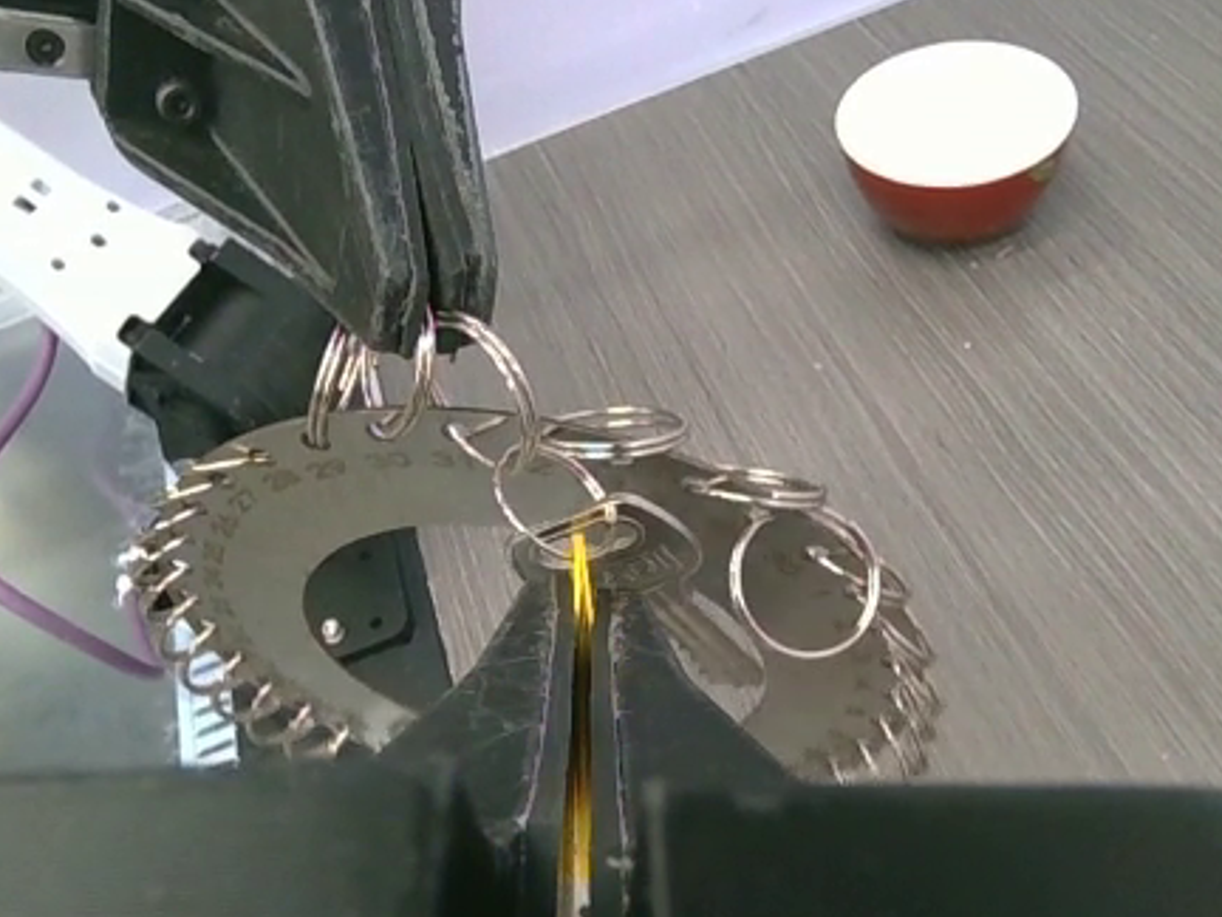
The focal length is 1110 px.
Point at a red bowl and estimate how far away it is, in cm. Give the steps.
Position in the image: (957, 128)
Edge pixels: (841, 144), (1065, 144)
Size in the image = 1065 - 841 = 224 px
Physical size ≈ 10.6 cm
Distance = focal length * physical size / size in the image = 1110 * 10.6 / 224 = 52.5 cm
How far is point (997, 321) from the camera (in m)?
0.542
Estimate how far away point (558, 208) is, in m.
0.670
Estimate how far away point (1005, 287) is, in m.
0.553
